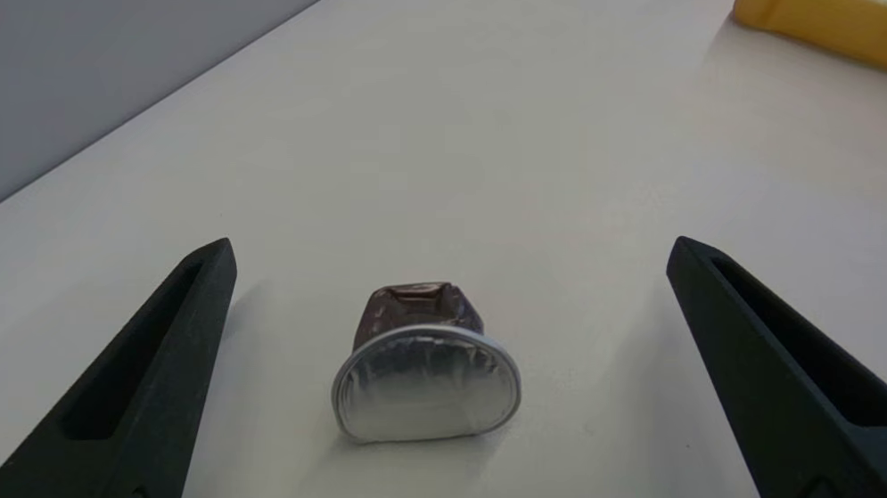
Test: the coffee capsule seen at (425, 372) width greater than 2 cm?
Yep.

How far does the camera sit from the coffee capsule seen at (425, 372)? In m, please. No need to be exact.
Depth: 0.11 m.

